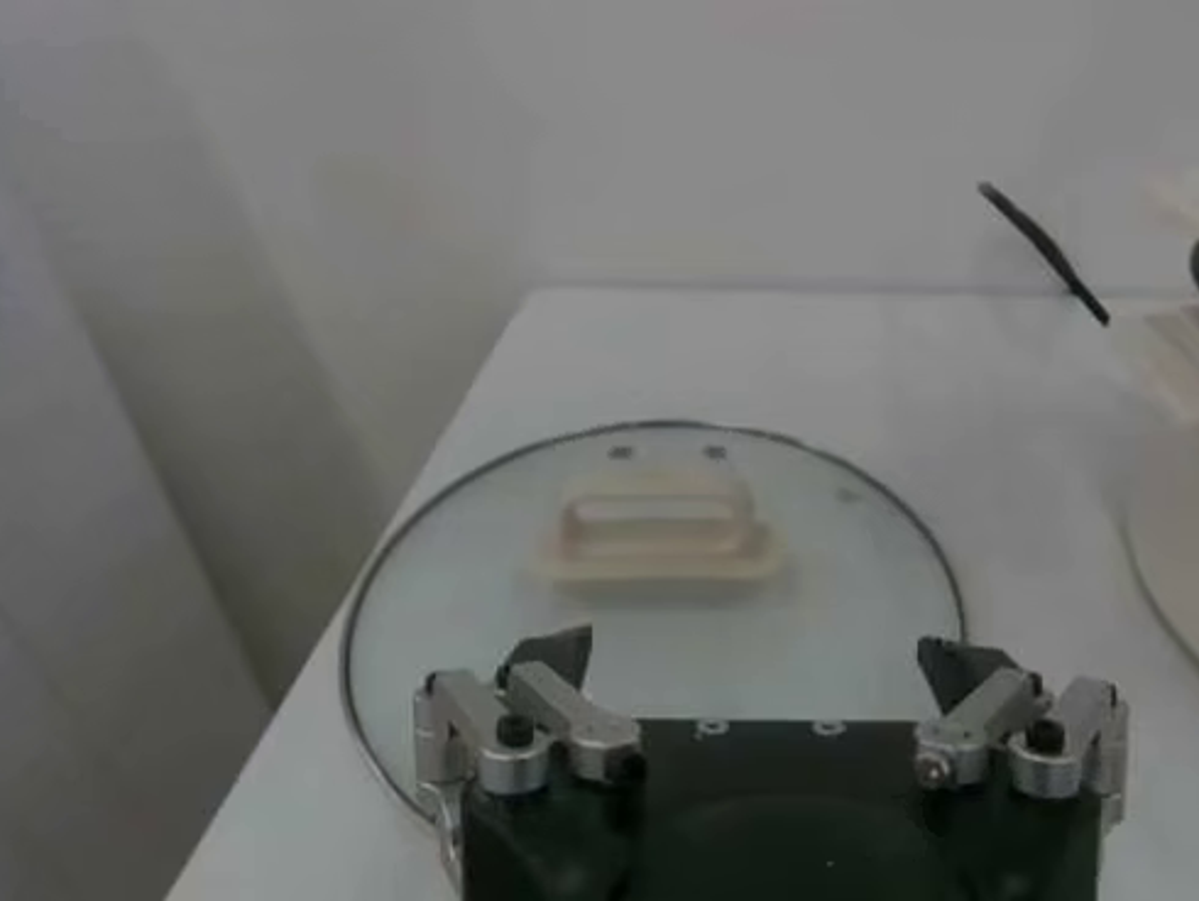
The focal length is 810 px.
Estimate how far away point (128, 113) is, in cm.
58.9
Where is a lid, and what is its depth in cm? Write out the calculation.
Location: (754, 576)
Endpoints: (343, 642), (932, 543)
Size in pixels = sqrt((932 - 343)^2 + (642 - 543)^2) = 597 px
Real size: about 28.4 cm
Depth = focal length * real size / size in pixels = 810 * 28.4 / 597 = 38.5 cm
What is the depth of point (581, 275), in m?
0.660
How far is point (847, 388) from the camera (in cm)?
54.3
